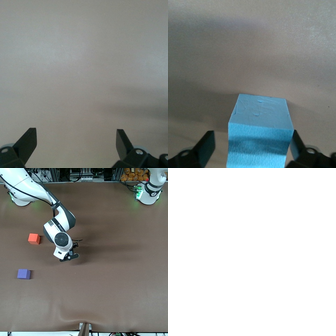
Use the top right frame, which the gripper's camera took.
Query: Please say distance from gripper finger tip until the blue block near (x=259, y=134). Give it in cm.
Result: 4.8 cm
